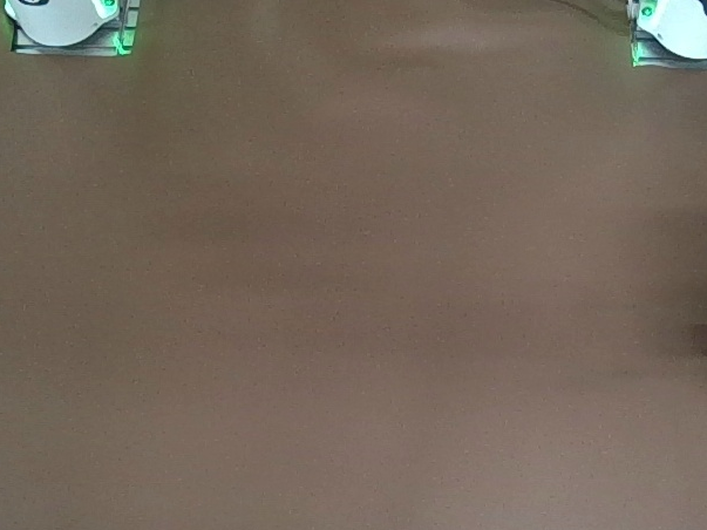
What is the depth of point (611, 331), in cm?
109.7
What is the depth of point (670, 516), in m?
1.015
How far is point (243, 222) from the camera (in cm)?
115.1
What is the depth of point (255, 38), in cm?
125.7
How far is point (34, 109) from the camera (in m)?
1.217
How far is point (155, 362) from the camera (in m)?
1.087
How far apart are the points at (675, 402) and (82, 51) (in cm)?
106.9
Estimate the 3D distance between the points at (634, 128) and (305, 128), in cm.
51.6
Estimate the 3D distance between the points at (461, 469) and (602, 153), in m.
0.541
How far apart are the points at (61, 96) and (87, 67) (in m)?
0.064
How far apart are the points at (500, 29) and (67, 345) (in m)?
0.833
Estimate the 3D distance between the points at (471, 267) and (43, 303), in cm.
62.7
